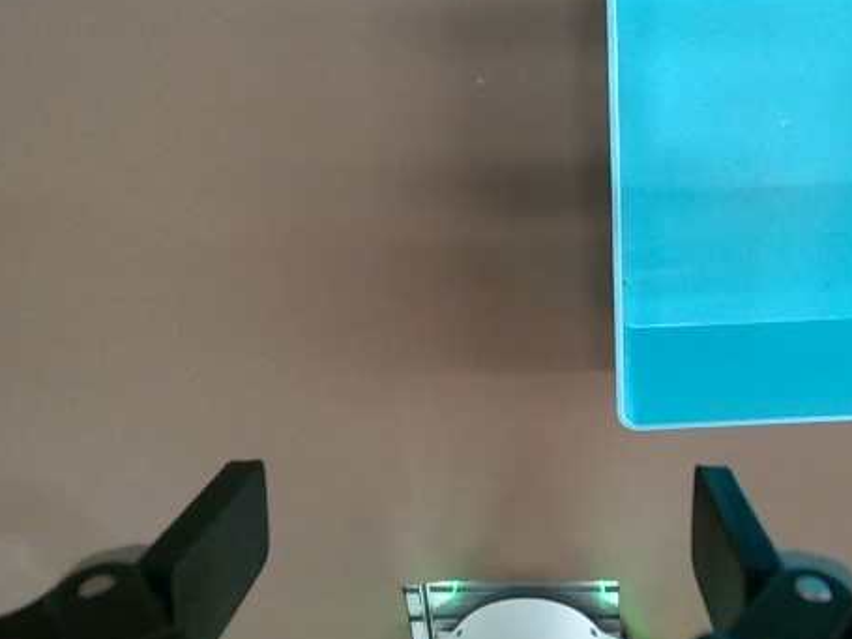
### Robot, is the turquoise bin at column 811, row 403 under 10 in from your finger tips? Write 1 for yes and 0 for no.
0

